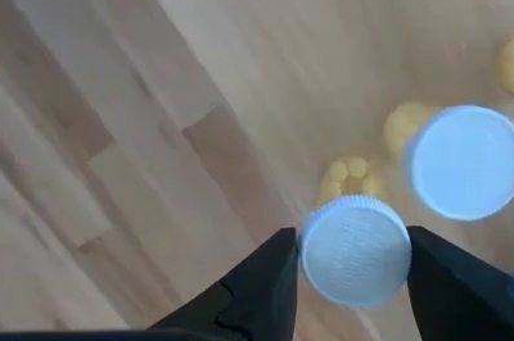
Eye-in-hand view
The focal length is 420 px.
Operator: Would shoving the white cap near (356, 249) rightward bring it closer to the middle of the picture?
Robot: no
Operator: To move the white cap near (356, 249) farther from the frame's centre, would a left or right pan of the camera help?
Robot: left
